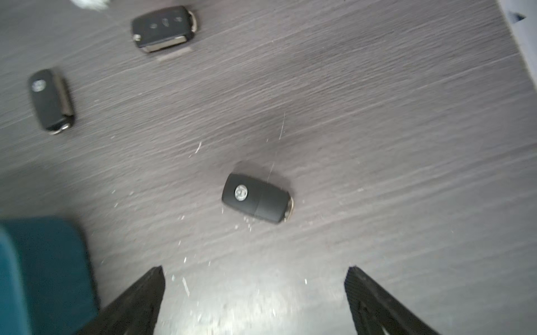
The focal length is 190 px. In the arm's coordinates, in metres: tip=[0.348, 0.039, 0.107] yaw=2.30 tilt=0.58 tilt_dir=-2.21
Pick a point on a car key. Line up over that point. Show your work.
Car key: pixel (257, 199)
Spot straight below the gripper: (274, 232)
Error right in the picture ≈ -0.015 m
Error up in the picture ≈ 0.032 m
Picture right, in the arm's axes = (cos(yaw), sin(yaw)) = (cos(2.30), sin(2.30)) = (-0.666, 0.746)
Picture up, in the arm's axes = (-sin(yaw), cos(yaw)) = (-0.746, -0.666)
Move = error right * picture right + error up * picture up = -0.015 * (-0.666, 0.746) + 0.032 * (-0.746, -0.666) = (-0.014, -0.033) m
New position = tip + move = (0.348, 0.039) + (-0.014, -0.033) = (0.334, 0.006) m
Distance to move = sqrt((-0.014)^2 + (-0.033)^2) = 0.036 m
Already lined up (within 0.02 m)? 0.036 >= 0.02, so no
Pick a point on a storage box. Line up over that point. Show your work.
Storage box: pixel (43, 261)
Spot straight below the gripper: (274, 232)
Error right in the picture ≈ -0.204 m
Error up in the picture ≈ -0.020 m
Picture right, in the arm's axes = (cos(yaw), sin(yaw)) = (cos(2.30), sin(2.30)) = (-0.666, 0.746)
Picture up, in the arm's axes = (-sin(yaw), cos(yaw)) = (-0.746, -0.666)
Move = error right * picture right + error up * picture up = -0.204 * (-0.666, 0.746) + (-0.020) * (-0.746, -0.666) = (0.151, -0.139) m
New position = tip + move = (0.348, 0.039) + (0.151, -0.139) = (0.499, -0.100) m
Distance to move = sqrt(0.151^2 + (-0.139)^2) = 0.205 m
Already lined up (within 0.02 m)? 0.205 >= 0.02, so no
